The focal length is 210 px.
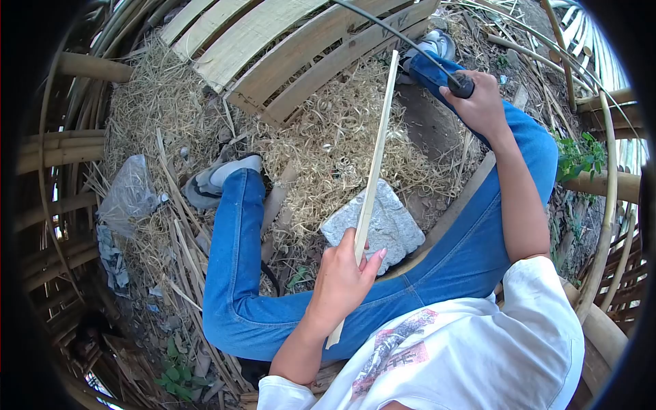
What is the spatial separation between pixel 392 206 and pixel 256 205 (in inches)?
12.94

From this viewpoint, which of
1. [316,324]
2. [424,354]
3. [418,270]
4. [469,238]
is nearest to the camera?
[424,354]

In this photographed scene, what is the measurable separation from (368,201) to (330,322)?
6.85 inches

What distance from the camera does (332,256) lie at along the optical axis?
0.27 m

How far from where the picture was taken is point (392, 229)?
0.49m

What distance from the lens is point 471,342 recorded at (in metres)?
0.17

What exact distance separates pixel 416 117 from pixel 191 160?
0.77m

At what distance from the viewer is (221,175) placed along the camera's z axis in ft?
1.68

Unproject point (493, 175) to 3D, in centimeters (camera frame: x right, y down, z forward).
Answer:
(30.9, -7.0, 31.6)

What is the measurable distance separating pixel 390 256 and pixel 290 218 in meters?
0.28

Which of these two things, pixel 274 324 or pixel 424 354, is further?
pixel 274 324

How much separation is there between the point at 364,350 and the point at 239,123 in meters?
0.69

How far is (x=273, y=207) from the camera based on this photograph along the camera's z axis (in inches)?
22.03

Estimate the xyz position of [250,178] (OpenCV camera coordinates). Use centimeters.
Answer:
(-20.9, -8.4, 49.9)

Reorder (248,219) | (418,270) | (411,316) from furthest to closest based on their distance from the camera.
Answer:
1. (248,219)
2. (418,270)
3. (411,316)

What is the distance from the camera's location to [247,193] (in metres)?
0.48

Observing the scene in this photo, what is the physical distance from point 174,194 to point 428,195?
886mm

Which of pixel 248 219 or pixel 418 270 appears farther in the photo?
pixel 248 219

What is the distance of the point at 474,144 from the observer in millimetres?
524

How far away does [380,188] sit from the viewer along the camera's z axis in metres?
0.48

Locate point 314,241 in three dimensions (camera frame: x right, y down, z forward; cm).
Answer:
(-5.4, 8.4, 59.9)

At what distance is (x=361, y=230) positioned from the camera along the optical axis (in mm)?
289
